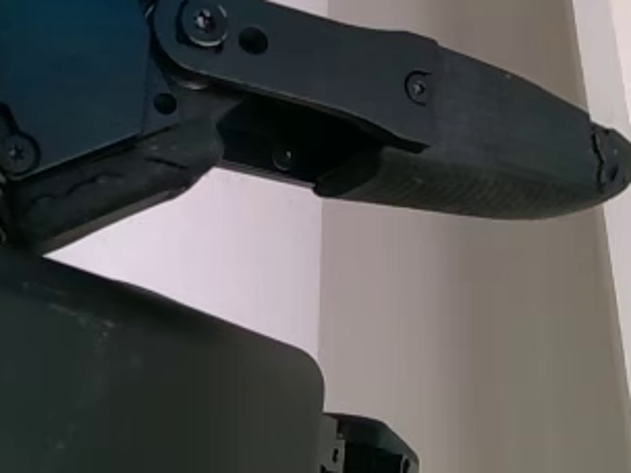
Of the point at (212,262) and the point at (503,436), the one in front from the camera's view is the point at (212,262).
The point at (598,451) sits 64.2 centimetres from the camera.
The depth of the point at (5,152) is 7.6 centimetres.
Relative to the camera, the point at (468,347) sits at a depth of 69.5 centimetres.
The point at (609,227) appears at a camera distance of 61.5 centimetres.
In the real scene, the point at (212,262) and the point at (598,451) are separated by 33.3 centimetres, point to point.
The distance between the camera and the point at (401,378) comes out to 69.9 centimetres.
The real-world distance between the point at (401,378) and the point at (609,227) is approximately 20.8 centimetres.
